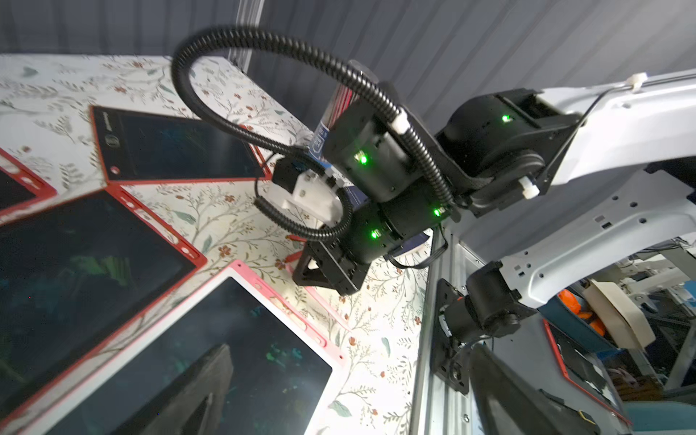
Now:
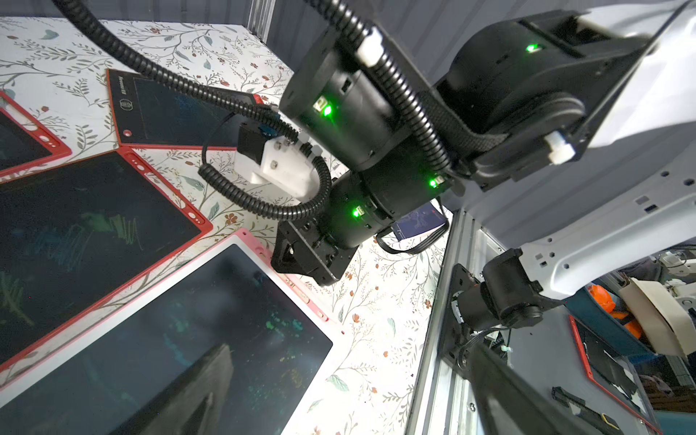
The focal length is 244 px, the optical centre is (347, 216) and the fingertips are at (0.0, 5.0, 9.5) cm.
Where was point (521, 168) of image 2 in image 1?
[504, 201]
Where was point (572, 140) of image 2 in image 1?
[537, 182]
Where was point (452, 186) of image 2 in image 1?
[451, 214]
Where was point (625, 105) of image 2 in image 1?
[572, 157]
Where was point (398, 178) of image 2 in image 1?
[409, 208]
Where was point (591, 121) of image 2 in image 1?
[549, 169]
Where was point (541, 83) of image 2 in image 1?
[513, 143]
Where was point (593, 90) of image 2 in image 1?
[548, 149]
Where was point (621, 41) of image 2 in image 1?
[563, 117]
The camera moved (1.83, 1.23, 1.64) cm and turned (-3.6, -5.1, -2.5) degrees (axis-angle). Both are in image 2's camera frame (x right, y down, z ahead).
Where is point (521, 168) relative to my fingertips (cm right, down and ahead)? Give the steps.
In image 1: (504, 201)
Lens distortion: small
Corrected for the turn = (504, 201) rotated by (3.6, 5.1, 2.5) degrees = (539, 192)
Disparity in y = 192 − 168 = 24 px
Pixels from centre = 192 − 216 = -24 px
Depth = (focal length × move down − pixels from centre × move ahead) ÷ disparity = (244 × 1.23 − (-24) × 1.64) ÷ 24 = (300.12 − (-39.36)) ÷ 24 = 339.48 ÷ 24 = 14.1 cm
Right of the camera ≈ 10.1 cm
Down from the camera ≈ -2.6 cm
From the fingertips = (right, down, depth) − fingertips = (10.1, -2.6, 14.1) − (0.0, 5.0, 9.5) = (10.1, -7.6, 4.6) cm
Is that point where the fingertips would close? no
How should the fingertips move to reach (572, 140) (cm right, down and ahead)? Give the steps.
In image 1: (537, 182)
Lens distortion: small
Corrected for the turn = (537, 182) rotated by (3.6, 5.1, 2.5) degrees = (579, 172)
Disparity in y = 172 − 140 = 32 px
Pixels from centre = 172 − 216 = -44 px
Depth = (focal length × move down − pixels from centre × move ahead) ÷ disparity = (244 × 1.23 − (-44) × 1.64) ÷ 32 = (300.12 − (-72.16)) ÷ 32 = 372.28 ÷ 32 = 11.6 cm
Right of the camera ≈ 10.7 cm
Down from the camera ≈ -3.4 cm
From the fingertips = (right, down, depth) − fingertips = (10.7, -3.4, 11.6) − (0.0, 5.0, 9.5) = (10.7, -8.4, 2.1) cm
Is that point where the fingertips would close? no
